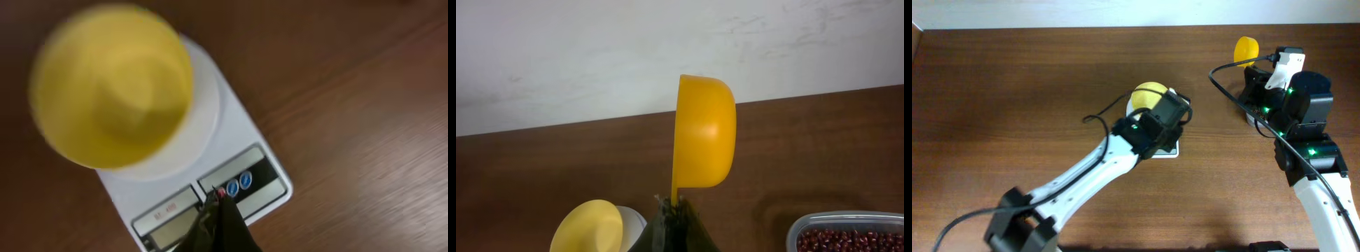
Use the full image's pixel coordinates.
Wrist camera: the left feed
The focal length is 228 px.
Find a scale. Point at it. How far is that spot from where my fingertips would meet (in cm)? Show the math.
Where the fingertips would meet: at (221, 207), depth ≈ 9.5 cm
Scale: at (241, 150), depth ≈ 21.5 cm
Forward = object depth − fingertip depth = 21.5 − 9.5 = 12.0 cm
Right of the fingertips ≈ 1.7 cm
Down from the fingertips ≈ -1.1 cm
Straight-line distance = √(forward² + right² + down²) = √(12.0² + 1.7² + (-1.1)²) = 12.2 cm
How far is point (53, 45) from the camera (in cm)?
16.9
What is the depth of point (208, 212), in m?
0.075
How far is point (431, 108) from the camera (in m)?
0.231
